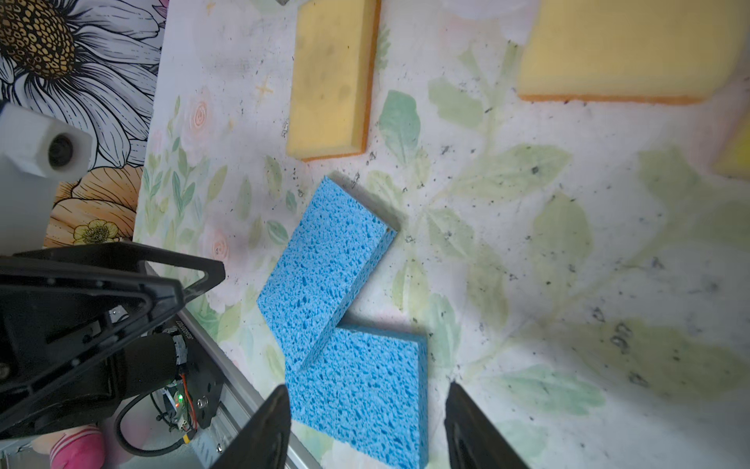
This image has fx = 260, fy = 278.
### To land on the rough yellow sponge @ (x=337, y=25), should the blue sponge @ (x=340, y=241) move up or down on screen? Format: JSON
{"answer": "up"}

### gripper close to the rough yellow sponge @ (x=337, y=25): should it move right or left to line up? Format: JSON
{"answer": "left"}

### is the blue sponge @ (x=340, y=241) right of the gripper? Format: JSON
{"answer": false}

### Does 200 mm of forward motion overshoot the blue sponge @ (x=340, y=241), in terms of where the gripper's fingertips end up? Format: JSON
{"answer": true}

